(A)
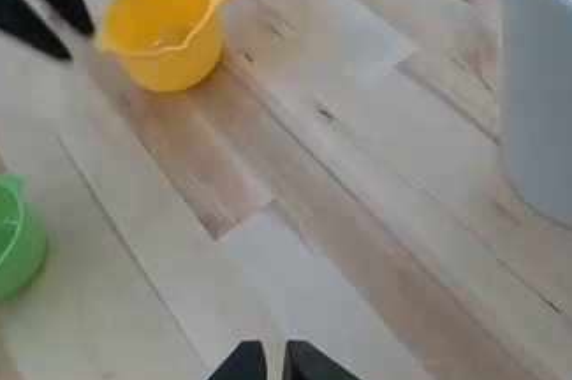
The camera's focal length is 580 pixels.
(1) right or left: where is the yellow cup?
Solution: Left.
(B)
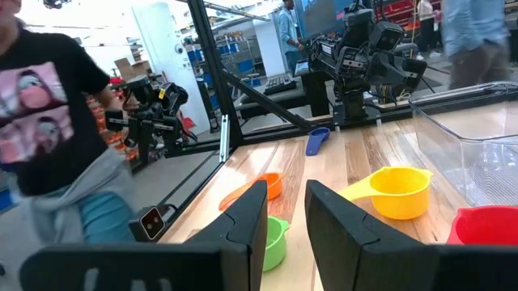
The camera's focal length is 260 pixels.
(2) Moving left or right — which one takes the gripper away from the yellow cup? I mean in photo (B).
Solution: Left.
